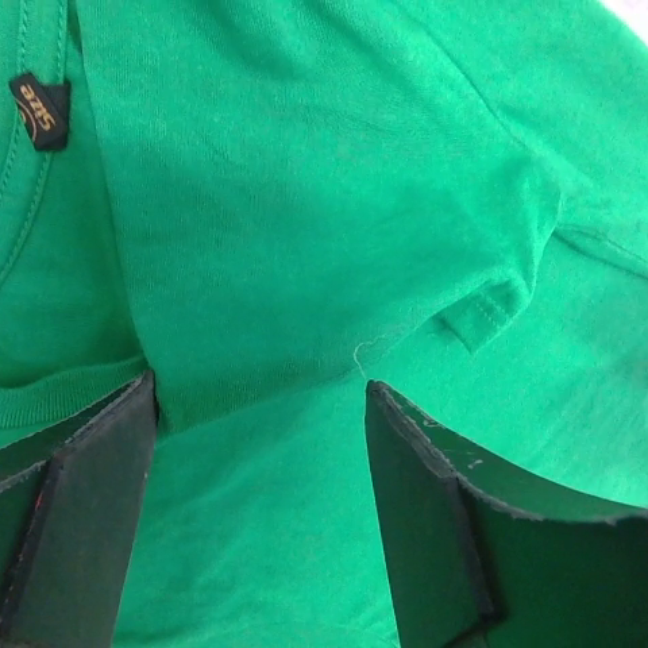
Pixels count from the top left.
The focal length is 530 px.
Is the gripper on the left-hand side of the small dark label?
Answer: no
Determine whether a 0.1 meters forward translation of the gripper moves the fingertips beyond the point level with the small dark label.
Answer: yes
